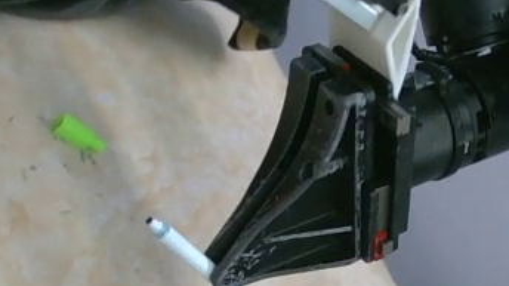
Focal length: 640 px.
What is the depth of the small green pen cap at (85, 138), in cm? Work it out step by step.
True span ≈ 3.8 cm
Endpoints: (56, 121), (104, 150)
Apparent span = √((104 - 56)² + (150 - 121)²) = 56 px
Depth = focal length · true span / apparent span = 640 · 3.8 / 56 = 43.4 cm
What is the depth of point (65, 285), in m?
0.38
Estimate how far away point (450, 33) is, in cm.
33.1
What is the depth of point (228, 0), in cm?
50.4
